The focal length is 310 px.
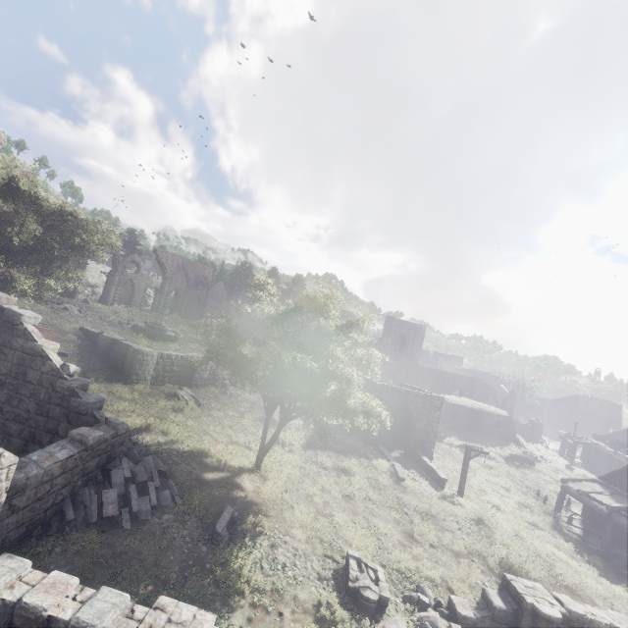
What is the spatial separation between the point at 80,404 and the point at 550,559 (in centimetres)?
2207

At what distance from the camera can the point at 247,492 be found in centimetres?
1361

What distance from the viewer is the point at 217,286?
187 feet

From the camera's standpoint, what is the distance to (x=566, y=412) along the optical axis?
245 feet

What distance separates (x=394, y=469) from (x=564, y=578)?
28.3ft

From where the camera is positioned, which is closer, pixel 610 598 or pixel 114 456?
pixel 114 456

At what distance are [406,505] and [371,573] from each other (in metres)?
6.83

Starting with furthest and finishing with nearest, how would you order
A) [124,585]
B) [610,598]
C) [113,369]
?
[113,369]
[610,598]
[124,585]

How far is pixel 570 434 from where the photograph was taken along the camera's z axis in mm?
43000

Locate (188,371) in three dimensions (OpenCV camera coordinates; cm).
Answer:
(-977, 448, 2452)

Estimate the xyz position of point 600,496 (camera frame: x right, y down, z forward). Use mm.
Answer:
(19386, 12336, 21281)

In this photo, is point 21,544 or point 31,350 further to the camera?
point 31,350

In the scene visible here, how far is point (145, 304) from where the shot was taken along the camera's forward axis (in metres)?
60.5

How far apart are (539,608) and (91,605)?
39.9 feet

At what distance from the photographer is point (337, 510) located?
48.3 ft

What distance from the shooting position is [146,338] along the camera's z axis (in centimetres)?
3219

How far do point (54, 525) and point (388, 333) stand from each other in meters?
41.9

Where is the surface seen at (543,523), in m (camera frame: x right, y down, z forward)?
(15.03, 13.74, 20.59)

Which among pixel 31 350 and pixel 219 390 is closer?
pixel 31 350

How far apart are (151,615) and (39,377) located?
9.16m

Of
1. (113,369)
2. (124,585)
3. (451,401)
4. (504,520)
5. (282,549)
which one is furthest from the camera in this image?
(451,401)

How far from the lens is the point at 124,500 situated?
1057 centimetres

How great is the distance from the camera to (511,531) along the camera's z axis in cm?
1669
